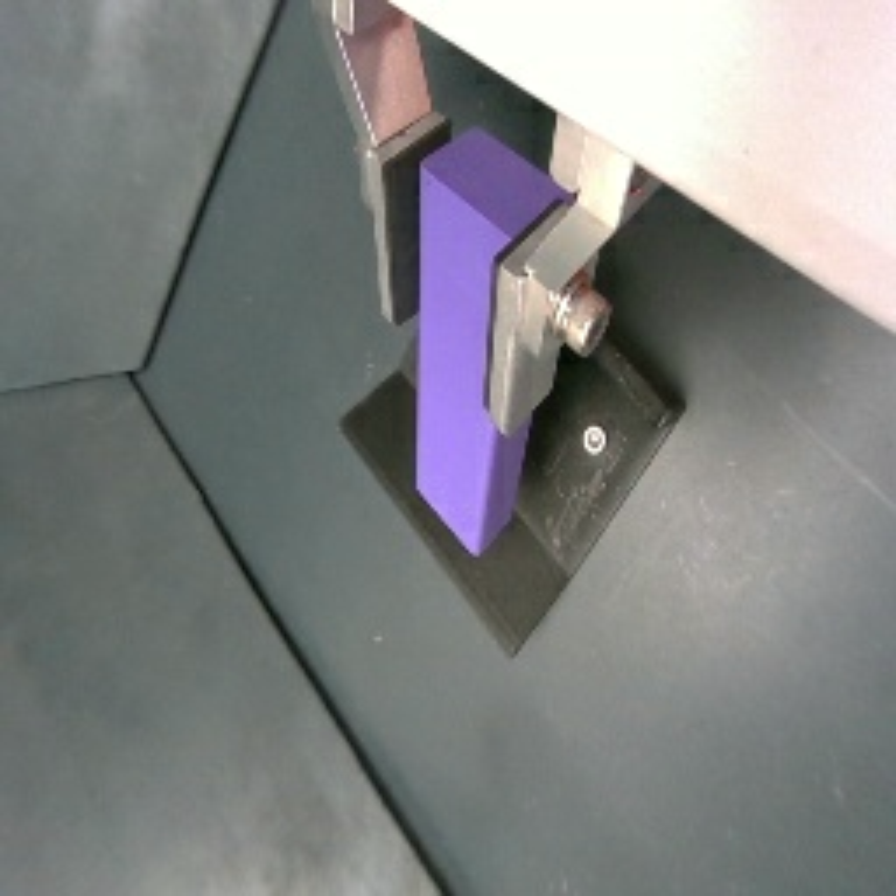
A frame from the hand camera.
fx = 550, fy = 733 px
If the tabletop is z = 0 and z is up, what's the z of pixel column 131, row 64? Measured up from the tabletop, pixel column 131, row 64 is at 48 mm.
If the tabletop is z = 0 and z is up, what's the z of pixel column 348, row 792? Pixel column 348, row 792 is 19 mm above the tabletop.
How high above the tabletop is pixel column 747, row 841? Pixel column 747, row 841 is 0 mm above the tabletop.
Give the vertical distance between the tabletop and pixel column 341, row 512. Relative to the tabletop, the height of pixel column 341, row 512 is 0 mm.
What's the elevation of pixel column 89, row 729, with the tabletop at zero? Pixel column 89, row 729 is 82 mm above the tabletop.
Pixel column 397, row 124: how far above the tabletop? Pixel column 397, row 124 is 143 mm above the tabletop.
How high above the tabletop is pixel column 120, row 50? Pixel column 120, row 50 is 52 mm above the tabletop.
